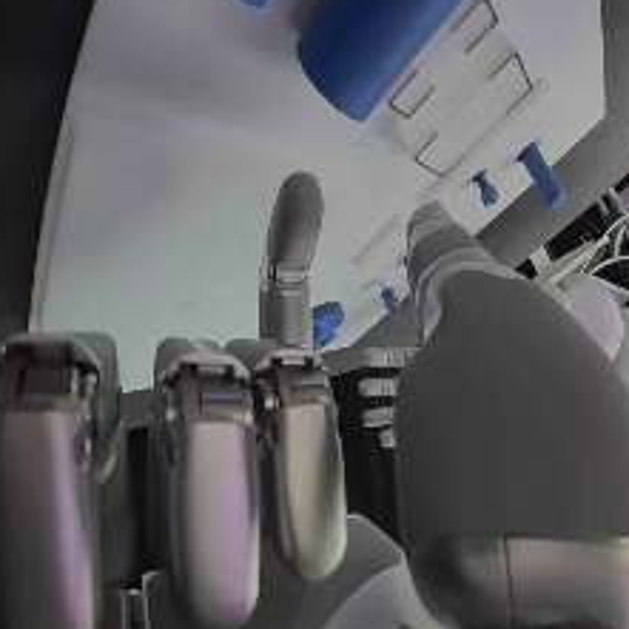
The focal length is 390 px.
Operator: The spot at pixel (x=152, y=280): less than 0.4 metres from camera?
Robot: yes
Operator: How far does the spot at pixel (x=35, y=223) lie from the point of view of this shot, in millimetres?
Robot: 134 millimetres
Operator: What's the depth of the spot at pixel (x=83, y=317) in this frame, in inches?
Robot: 7 inches
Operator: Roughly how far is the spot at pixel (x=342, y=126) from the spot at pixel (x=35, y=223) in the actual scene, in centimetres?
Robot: 14 centimetres
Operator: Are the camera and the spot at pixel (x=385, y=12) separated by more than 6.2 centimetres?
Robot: yes
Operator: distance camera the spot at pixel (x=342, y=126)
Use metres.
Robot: 0.17 metres
